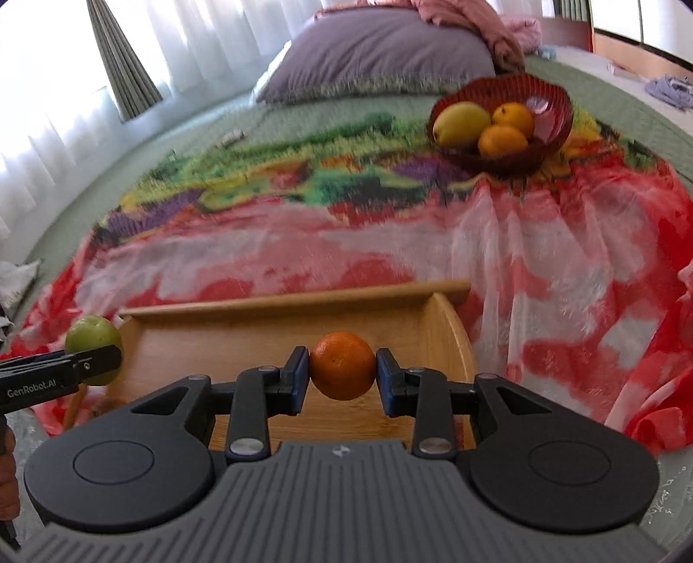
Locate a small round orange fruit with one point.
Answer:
[342,365]

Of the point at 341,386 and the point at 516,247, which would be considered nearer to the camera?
the point at 341,386

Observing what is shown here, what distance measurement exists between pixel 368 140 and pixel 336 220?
19.9 cm

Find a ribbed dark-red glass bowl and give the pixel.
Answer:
(548, 108)

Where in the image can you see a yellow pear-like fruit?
(461, 124)

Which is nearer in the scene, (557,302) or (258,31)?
(557,302)

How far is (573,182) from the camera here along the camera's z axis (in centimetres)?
28.8

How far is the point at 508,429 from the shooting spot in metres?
0.058

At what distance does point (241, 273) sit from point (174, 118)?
163.2 centimetres

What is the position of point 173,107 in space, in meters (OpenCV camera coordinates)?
(-0.920, -0.915, 1.409)

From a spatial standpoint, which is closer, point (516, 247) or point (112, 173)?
point (516, 247)

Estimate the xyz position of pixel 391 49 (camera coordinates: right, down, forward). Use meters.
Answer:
(0.116, -0.539, 0.628)

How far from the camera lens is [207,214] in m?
0.449

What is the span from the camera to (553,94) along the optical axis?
31.9 centimetres

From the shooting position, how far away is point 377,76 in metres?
0.660

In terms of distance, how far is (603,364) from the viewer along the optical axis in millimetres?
167

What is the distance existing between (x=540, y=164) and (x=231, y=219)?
1.345 feet

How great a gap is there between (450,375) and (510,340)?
54mm

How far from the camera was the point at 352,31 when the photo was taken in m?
0.674

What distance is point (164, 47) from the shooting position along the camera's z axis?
113.5cm
